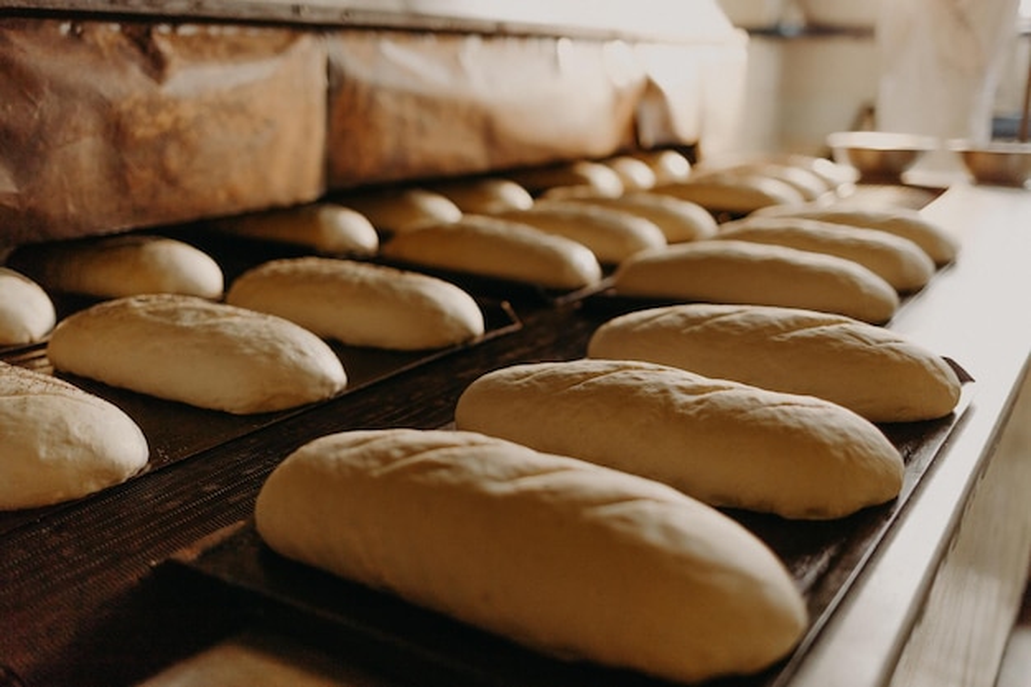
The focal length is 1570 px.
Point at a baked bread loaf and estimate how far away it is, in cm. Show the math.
Pixel: (537, 549)
Edges: (270, 480), (804, 623)
Size in the image = sqrt((804 - 270)**2 + (623 - 480)**2) = 553 px
Actual size ~ 30.4 cm
Depth = focal length * actual size / size in the image = 1570 * 30.4 / 553 = 86.3 cm
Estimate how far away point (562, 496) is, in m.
0.875
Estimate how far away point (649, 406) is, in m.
1.060
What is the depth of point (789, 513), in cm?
99.6
